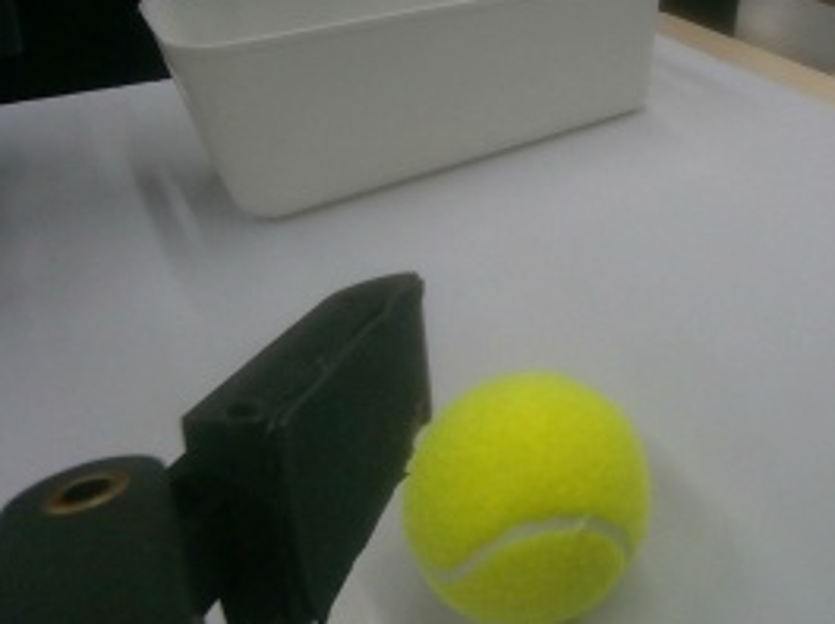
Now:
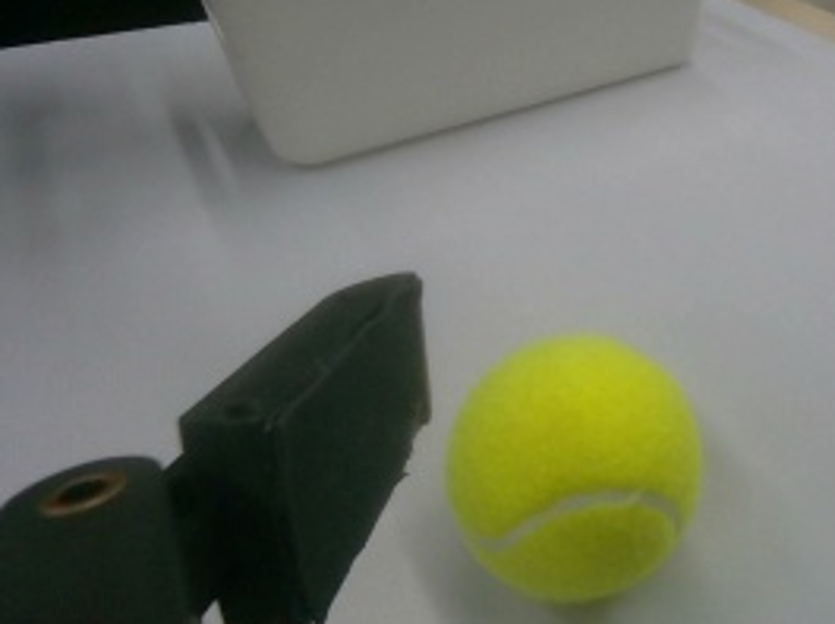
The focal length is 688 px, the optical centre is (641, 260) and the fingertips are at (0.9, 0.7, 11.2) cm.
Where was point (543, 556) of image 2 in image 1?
[496, 584]
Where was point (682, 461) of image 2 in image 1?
[628, 488]
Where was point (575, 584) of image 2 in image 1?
[527, 611]
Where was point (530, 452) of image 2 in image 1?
[482, 483]
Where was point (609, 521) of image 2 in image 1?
[559, 548]
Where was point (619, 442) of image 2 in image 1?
[567, 472]
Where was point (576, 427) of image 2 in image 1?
[526, 458]
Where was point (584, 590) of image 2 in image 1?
[537, 617]
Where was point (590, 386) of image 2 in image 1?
[539, 419]
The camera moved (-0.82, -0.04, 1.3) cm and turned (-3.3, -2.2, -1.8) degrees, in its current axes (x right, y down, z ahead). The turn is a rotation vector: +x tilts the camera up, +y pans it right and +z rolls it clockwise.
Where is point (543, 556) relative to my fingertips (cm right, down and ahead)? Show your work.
Same point in image 1: (496, 584)
Lens distortion: small
Without the rotation = (496, 584) rotated by (3.3, 2.2, 1.8) degrees = (517, 531)
Parallax in x = 517 - 543 = -26 px
Pixels from centre = 517 - 641 = -124 px
Depth = (focal length * move right - pixels from centre * move ahead) / parallax = (688 * (-0.82) - (-124) * 1.3) / (-26) = (-564.16 - (-161.2)) / (-26) = -402.96 / (-26) = 15.5 cm
Right of the camera = (x - centre x) * depth / focal length = (543 - 641) * 15.5 / 688 = -2.2 cm
Down from the camera = (y - centre y) * depth / focal length = (556 - 260) * 15.5 / 688 = 6.7 cm
Offset = (right, down, depth) - fingertips = (-2.2, 6.7, 15.5) - (0.9, 0.7, 11.2) = (-3.1, 6.0, 4.3) cm
Between the fingers? no
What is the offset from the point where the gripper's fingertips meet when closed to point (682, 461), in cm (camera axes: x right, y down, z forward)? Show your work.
Same point in image 1: (628, 488)
Lens distortion: small
Without the rotation = (628, 488) rotated by (3.3, 2.2, 1.8) degrees = (648, 445)
Parallax in x = 648 - 682 = -34 px
Pixels from centre = 648 - 641 = 7 px
Depth = (focal length * move right - pixels from centre * move ahead) / parallax = (688 * (-0.82) - 7 * 1.3) / (-34) = (-564.16 - 9.1) / (-34) = -573.26 / (-34) = 16.9 cm
Right of the camera = (x - centre x) * depth / focal length = (682 - 641) * 16.9 / 688 = 1.0 cm
Down from the camera = (y - centre y) * depth / focal length = (461 - 260) * 16.9 / 688 = 4.9 cm
Offset = (right, down, depth) - fingertips = (1.0, 4.9, 16.9) - (0.9, 0.7, 11.2) = (0.1, 4.2, 5.7) cm
Between the fingers? no
